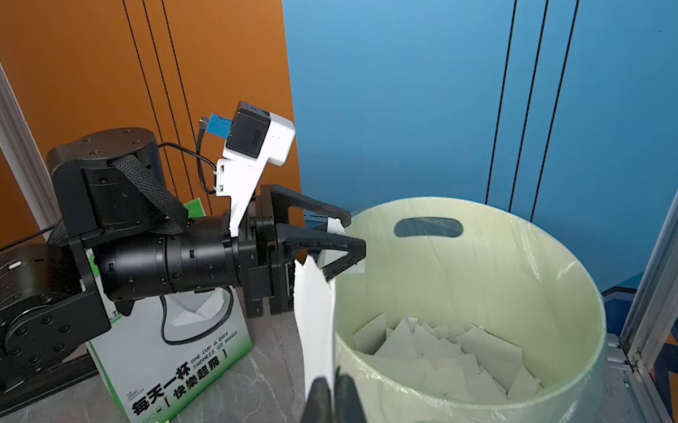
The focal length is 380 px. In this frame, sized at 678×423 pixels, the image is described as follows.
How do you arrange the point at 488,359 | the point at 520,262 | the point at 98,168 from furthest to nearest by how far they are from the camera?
the point at 488,359
the point at 520,262
the point at 98,168

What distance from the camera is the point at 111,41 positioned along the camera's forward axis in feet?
2.084

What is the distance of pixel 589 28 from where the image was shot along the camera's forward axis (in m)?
0.481

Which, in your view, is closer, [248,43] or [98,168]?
[98,168]

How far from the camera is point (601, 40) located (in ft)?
1.592

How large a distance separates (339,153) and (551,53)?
0.339 meters

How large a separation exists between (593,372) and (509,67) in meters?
0.383

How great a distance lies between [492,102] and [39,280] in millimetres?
557

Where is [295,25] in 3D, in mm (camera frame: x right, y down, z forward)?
(-67, -265, 558)

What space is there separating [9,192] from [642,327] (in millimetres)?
1224

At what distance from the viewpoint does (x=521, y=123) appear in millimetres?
562

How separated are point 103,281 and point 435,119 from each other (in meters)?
0.480

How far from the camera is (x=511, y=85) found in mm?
538

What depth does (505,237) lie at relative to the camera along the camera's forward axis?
46.9 centimetres

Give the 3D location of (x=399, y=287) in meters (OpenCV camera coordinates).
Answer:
(0.085, 0.097, 0.549)

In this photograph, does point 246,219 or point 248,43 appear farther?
point 248,43

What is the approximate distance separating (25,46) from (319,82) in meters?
0.567

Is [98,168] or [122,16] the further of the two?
[122,16]

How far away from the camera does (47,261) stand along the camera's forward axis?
273mm

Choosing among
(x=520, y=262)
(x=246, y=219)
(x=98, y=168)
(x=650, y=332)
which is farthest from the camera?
(x=650, y=332)

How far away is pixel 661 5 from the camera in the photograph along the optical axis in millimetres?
452

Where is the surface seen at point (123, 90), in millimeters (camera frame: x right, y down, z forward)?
(-398, -210, 681)

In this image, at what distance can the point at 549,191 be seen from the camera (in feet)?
1.985
